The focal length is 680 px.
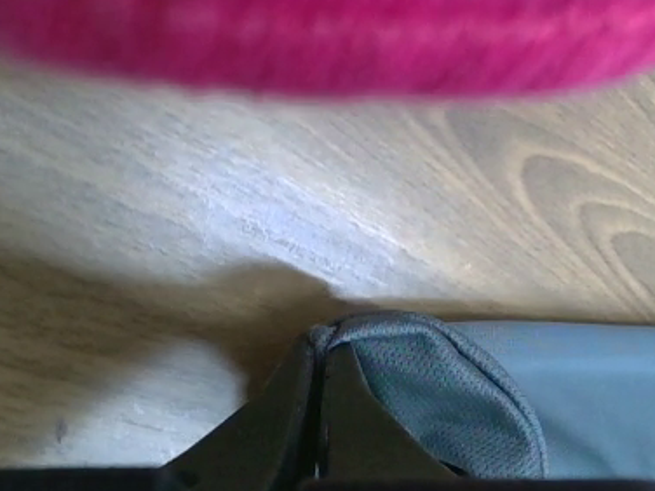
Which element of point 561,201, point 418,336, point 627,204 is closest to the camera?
point 418,336

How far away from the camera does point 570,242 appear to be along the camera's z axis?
22.4 cm

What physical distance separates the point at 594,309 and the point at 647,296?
33mm

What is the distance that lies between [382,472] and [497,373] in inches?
3.35

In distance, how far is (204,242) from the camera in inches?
5.97

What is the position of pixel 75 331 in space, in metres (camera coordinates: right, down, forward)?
(-0.051, 0.018, 0.140)

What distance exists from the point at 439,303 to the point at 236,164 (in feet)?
0.250

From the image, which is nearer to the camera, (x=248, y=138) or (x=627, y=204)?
(x=248, y=138)

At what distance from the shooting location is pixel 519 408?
0.153 metres

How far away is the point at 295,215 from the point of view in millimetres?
163

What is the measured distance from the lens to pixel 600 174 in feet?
0.740

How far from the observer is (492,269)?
0.205 meters

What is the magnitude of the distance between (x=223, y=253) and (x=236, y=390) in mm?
34

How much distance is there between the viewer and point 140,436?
152 mm

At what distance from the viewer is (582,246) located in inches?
8.96

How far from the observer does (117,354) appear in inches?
5.73

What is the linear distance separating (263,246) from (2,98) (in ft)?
0.204

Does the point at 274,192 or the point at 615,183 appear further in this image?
the point at 615,183

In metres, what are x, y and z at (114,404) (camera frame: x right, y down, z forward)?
(-0.046, 0.034, 0.147)

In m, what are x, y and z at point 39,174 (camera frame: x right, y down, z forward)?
(-0.054, -0.013, 0.131)

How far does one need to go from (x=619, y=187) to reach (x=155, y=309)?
165 millimetres

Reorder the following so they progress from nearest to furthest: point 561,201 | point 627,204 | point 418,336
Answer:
point 418,336
point 561,201
point 627,204

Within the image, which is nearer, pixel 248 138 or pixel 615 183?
pixel 248 138
